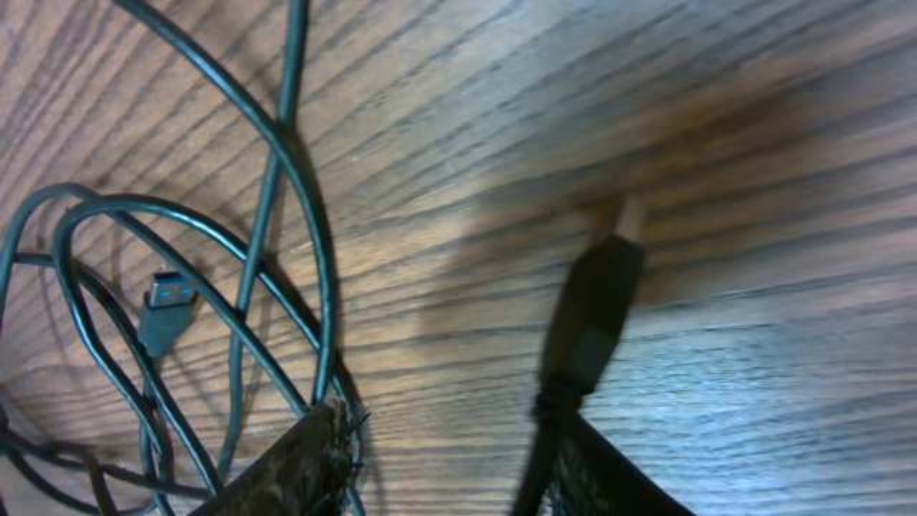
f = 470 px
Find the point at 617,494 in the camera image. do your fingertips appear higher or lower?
The fingertips are higher in the camera image.

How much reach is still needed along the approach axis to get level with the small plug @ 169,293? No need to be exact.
Estimated 65 millimetres.

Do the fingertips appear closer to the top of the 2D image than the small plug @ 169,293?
No.

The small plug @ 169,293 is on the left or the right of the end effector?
My answer: left.

